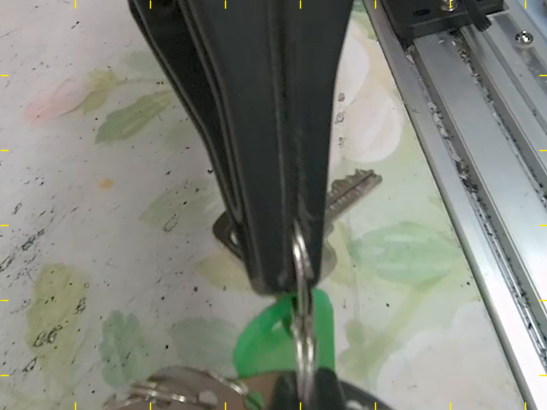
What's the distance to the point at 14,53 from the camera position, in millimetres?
398 mm
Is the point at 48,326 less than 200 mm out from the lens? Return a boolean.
false
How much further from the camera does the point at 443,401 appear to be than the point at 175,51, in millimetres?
92 mm
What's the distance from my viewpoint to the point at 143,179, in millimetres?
301 mm
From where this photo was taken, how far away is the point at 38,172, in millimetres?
323 mm
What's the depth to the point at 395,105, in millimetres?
293 mm
